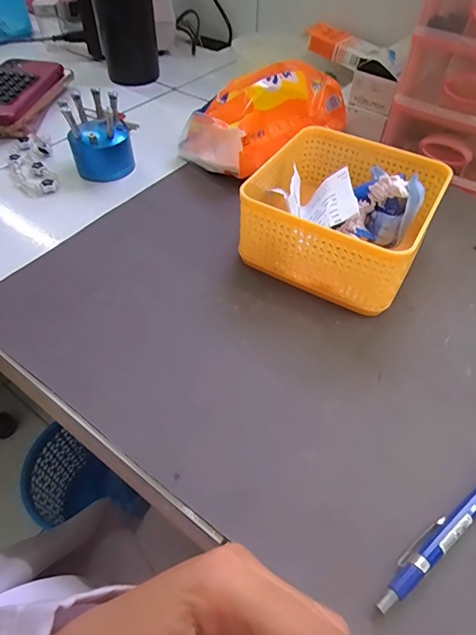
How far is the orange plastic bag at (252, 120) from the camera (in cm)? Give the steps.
Edges: (182, 158), (336, 80)
True span ≈ 18.1 cm
Apparent span = √((336 - 182)² + (158 - 80)²) = 173 px
Focal length ≈ 420 px
Distance from the camera = focal length · true span / apparent span = 420 · 18.1 / 173 = 43.9 cm
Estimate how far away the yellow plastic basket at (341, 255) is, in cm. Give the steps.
Edges: (242, 183), (415, 258)
True span ≈ 15.3 cm
Apparent span = √((415 - 242)² + (258 - 183)²) = 189 px
Distance from the camera = focal length · true span / apparent span = 420 · 15.3 / 189 = 34.0 cm
